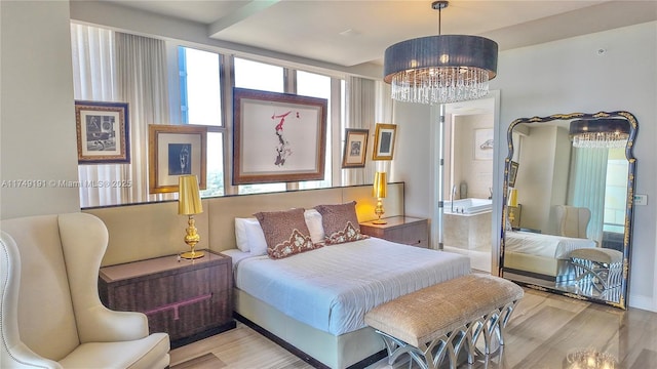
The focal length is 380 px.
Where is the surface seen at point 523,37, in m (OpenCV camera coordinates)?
(2.12, -1.61, 4.17)

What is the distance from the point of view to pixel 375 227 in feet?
16.0

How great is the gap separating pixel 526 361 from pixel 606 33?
3365mm

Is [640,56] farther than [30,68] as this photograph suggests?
Yes

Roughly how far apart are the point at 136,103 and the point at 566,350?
415cm

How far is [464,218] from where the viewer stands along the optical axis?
6.34m

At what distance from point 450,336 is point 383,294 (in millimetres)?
524

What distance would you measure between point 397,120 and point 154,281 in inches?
161

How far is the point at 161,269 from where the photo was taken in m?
3.04

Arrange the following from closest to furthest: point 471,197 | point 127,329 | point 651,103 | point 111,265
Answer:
point 127,329 < point 111,265 < point 651,103 < point 471,197

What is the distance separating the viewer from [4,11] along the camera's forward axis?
2.19 metres

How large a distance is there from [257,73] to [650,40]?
397cm

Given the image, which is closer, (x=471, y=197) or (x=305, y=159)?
(x=305, y=159)

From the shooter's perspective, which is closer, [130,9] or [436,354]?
[436,354]

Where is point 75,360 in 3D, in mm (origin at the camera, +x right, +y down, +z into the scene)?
(-1364, 949, 2062)

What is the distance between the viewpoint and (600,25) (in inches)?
148

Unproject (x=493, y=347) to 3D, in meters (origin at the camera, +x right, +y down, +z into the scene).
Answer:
(1.30, 1.29, 3.02)

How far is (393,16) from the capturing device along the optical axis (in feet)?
10.5

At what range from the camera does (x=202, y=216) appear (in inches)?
145

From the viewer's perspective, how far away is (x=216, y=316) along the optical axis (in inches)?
130

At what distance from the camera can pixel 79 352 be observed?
7.04 feet

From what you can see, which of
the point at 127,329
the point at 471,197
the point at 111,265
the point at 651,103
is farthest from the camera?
the point at 471,197

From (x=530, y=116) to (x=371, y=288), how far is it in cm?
312
